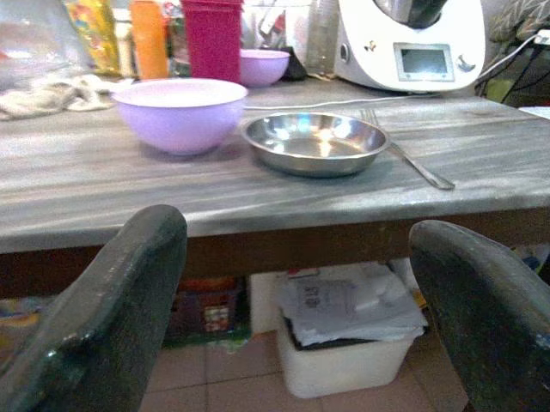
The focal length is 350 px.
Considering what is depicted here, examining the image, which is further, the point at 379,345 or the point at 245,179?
the point at 379,345

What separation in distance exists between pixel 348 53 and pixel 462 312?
2.382 ft

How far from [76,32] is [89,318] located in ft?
2.82

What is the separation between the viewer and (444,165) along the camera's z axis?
1.280ft

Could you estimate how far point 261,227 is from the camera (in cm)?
29.8

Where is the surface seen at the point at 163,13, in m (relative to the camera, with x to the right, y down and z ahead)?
(-0.201, -0.334, 0.603)

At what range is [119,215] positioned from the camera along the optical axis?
0.28m

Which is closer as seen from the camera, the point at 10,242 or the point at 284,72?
the point at 10,242

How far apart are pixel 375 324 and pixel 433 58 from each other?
0.58m

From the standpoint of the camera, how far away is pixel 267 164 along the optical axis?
362 millimetres

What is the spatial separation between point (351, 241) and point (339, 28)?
575mm

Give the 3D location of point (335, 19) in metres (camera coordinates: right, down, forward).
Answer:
(0.133, -0.441, 0.823)

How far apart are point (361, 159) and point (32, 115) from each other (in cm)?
47.1

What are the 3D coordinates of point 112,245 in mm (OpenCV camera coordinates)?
(-35, 8, 73)

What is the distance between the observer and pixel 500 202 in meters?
0.34

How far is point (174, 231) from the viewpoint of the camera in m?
0.09

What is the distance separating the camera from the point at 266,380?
923 mm

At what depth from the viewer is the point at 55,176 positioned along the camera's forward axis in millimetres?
339

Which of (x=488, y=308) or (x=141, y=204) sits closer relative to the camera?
(x=488, y=308)

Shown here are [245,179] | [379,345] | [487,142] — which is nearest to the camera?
[245,179]

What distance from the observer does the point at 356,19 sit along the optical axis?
27.20 inches

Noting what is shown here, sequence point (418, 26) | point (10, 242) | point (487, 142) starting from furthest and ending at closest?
point (418, 26) → point (487, 142) → point (10, 242)

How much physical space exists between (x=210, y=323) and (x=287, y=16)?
82.6 centimetres
